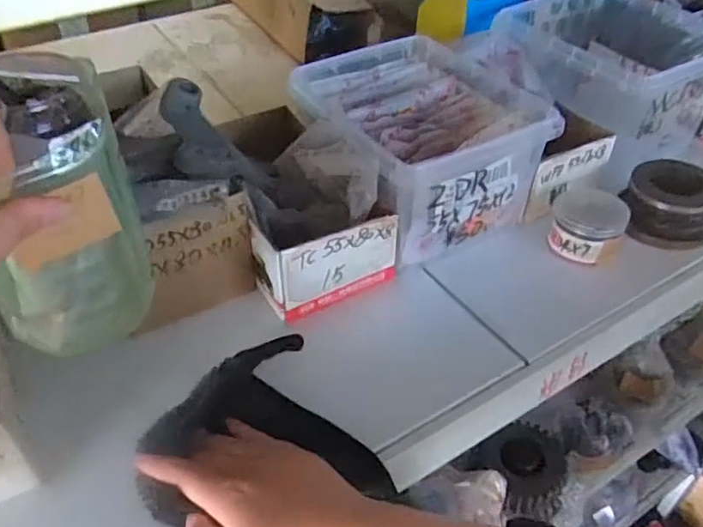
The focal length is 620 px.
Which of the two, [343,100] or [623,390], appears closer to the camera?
[343,100]

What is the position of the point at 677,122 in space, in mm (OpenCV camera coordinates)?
(312, -135, 600)

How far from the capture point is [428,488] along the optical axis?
0.659 m

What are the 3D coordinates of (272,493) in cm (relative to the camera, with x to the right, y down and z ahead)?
(-4.5, 13.2, 35.3)

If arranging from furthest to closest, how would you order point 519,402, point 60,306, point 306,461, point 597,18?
point 597,18
point 519,402
point 306,461
point 60,306

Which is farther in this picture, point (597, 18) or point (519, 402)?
point (597, 18)

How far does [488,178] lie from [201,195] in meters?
0.231

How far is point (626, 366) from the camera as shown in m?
0.816

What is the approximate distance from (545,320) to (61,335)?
341 mm

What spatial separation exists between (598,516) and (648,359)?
1.243 ft

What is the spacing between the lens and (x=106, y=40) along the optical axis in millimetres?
827

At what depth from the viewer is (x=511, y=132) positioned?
1.605 ft

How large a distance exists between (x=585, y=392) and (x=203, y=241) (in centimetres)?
54.8

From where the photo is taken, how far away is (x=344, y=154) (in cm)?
46.7

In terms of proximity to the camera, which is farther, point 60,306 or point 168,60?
point 168,60

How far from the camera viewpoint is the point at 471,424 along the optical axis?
440mm

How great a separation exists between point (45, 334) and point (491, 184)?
34.6 cm

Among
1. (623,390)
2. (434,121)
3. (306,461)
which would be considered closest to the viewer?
(306,461)

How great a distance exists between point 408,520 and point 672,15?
1.851 ft

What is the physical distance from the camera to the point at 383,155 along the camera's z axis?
1.479 ft

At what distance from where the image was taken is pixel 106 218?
285 millimetres

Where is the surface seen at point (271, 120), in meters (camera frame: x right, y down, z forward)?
(-0.076, -0.135, 0.582)

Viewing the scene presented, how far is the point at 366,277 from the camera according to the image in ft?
1.656
